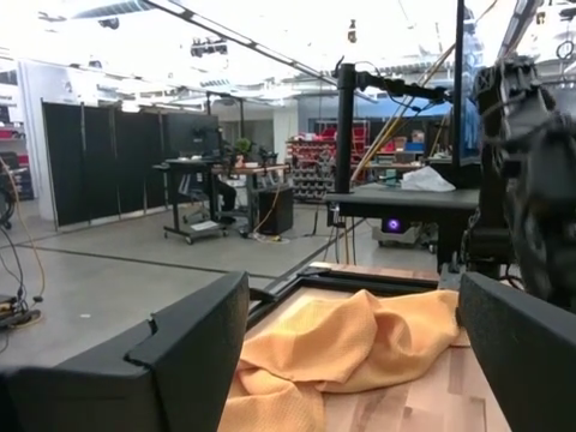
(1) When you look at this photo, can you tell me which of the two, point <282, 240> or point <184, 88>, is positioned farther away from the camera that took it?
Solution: point <184, 88>
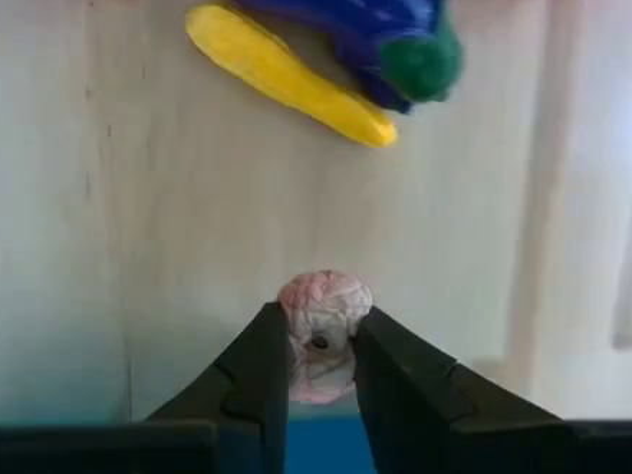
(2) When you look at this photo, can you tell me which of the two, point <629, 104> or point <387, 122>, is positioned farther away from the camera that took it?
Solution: point <629, 104>
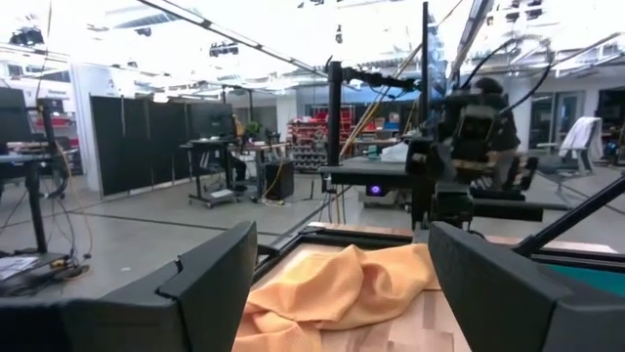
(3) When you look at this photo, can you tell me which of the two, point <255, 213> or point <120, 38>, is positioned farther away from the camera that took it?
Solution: point <120, 38>
